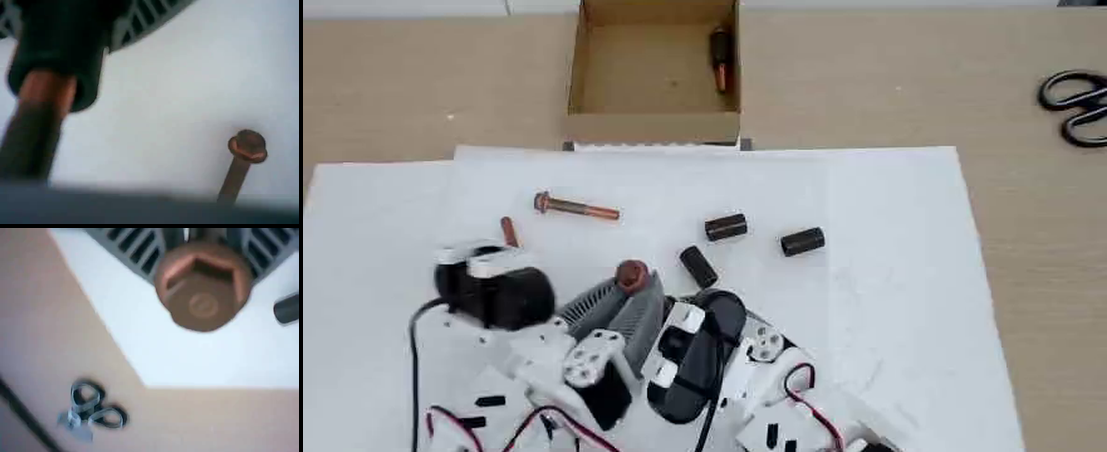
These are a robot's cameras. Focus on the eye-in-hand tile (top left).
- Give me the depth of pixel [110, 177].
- 21.9 cm
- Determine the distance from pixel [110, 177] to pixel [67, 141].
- 6.0 cm
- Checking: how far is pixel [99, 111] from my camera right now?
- 25.2 cm
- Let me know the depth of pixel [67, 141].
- 22.5 cm
